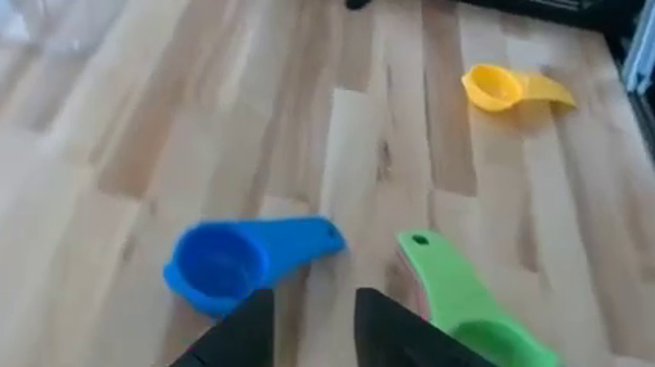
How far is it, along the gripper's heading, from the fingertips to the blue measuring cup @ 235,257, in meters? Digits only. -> 0.217
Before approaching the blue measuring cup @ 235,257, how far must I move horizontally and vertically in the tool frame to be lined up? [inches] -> 1.5 to the left / 3.2 down
